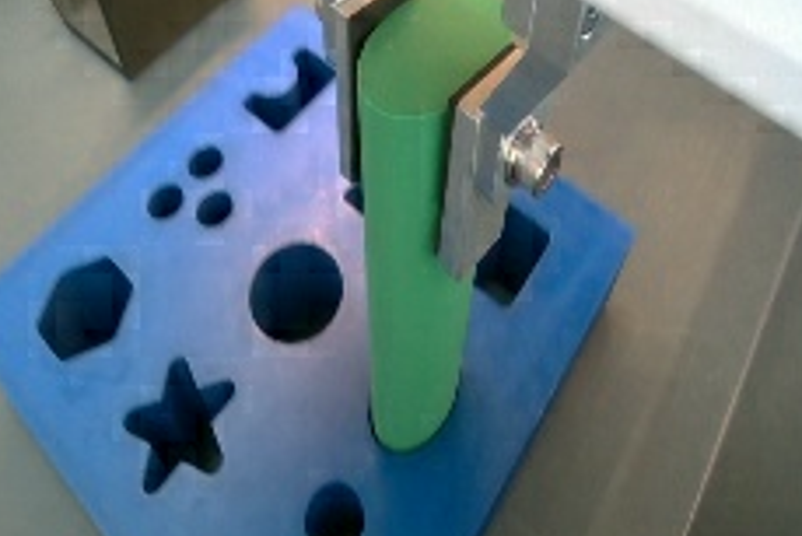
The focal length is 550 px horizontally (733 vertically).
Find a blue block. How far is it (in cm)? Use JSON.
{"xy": [239, 474], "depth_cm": 21.6}
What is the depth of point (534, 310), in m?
0.247
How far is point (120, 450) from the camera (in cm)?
22.1
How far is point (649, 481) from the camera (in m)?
0.264
